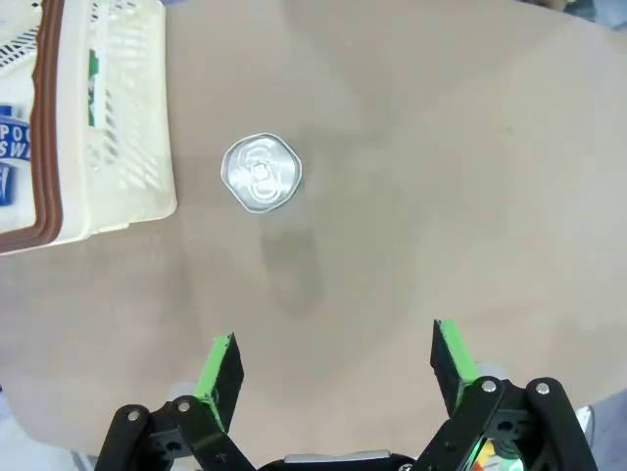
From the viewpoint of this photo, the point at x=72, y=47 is 155 mm away.
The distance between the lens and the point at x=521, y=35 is 339 mm.
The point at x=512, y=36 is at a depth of 339 mm.
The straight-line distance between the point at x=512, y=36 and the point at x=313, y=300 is 402 mm.
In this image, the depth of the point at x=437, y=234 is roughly 370 mm.
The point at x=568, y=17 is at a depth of 333 mm.
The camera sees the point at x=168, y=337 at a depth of 378 mm.
